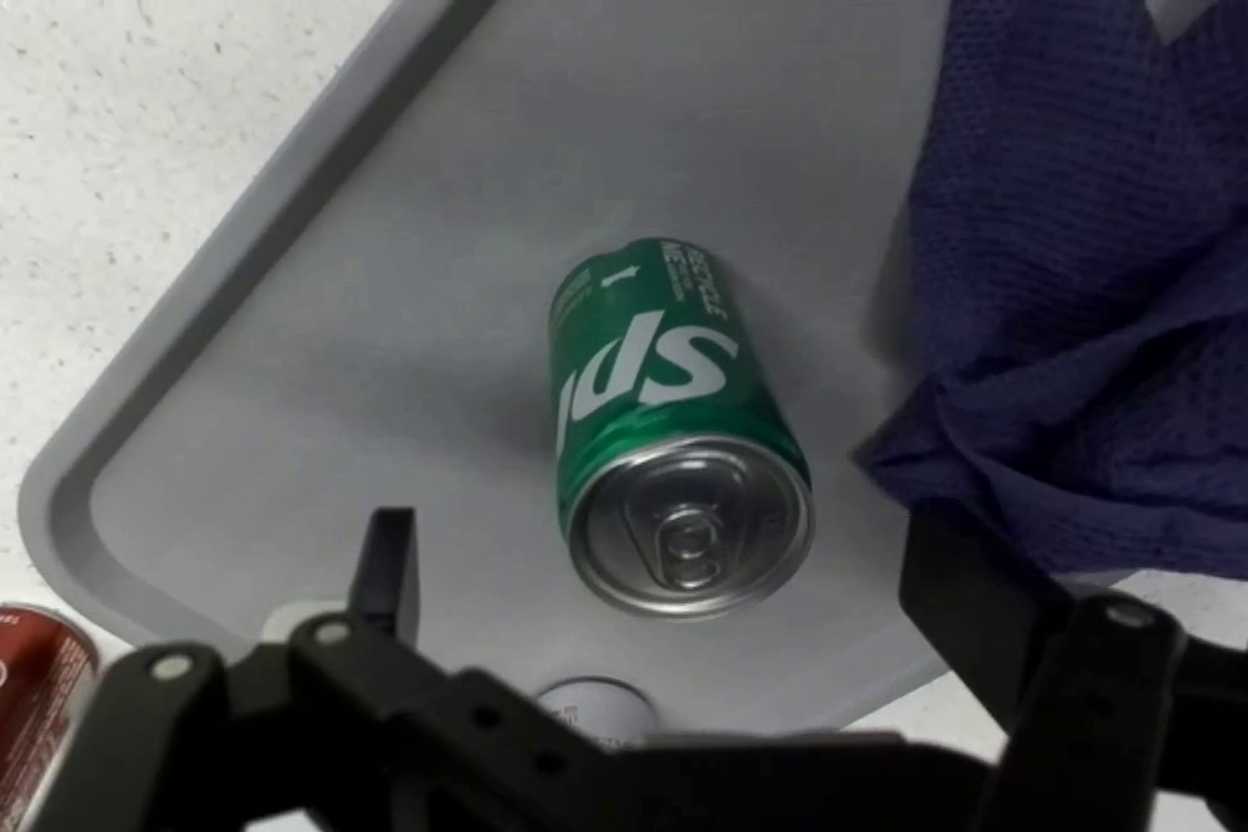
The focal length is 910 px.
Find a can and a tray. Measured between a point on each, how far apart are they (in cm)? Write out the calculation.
Can: pixel (650, 362), depth ≈ 20.9 cm
Tray: pixel (433, 274), depth ≈ 28.2 cm
Gap in the image plane ≈ 6.4 cm
Depth gap = 28.2 - 20.9 = 7.3 cm
Straight-line distance = √(gap in the image plane² + depth gap²) = √(6.4² + 7.3²) = 9.7 cm
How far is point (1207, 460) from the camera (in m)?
0.24
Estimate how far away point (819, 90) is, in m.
0.24
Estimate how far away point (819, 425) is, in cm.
30.5
